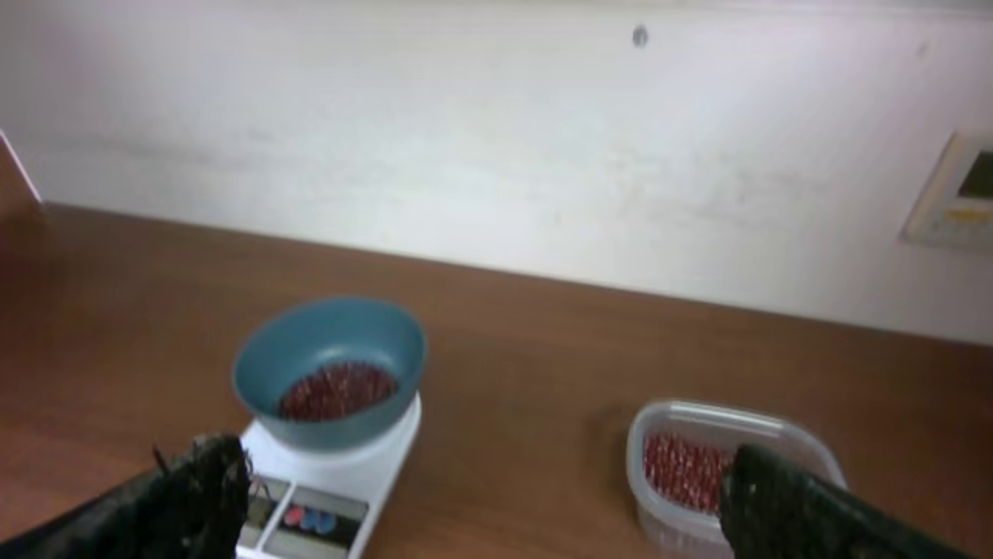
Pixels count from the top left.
The fingertips will meet the scale seen at (x=318, y=489) after a gripper-frame move of 15 cm to the left, 27 cm down and 24 cm forward.
